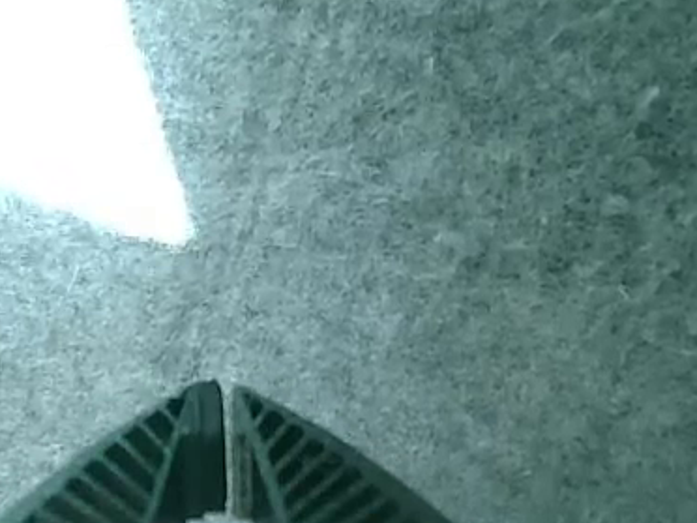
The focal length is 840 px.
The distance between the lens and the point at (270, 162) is 21.6 cm.
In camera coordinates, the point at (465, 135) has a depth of 21.7 cm.
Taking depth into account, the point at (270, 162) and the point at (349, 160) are 2.0 cm apart.
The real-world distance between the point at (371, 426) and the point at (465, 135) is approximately 8.1 cm.
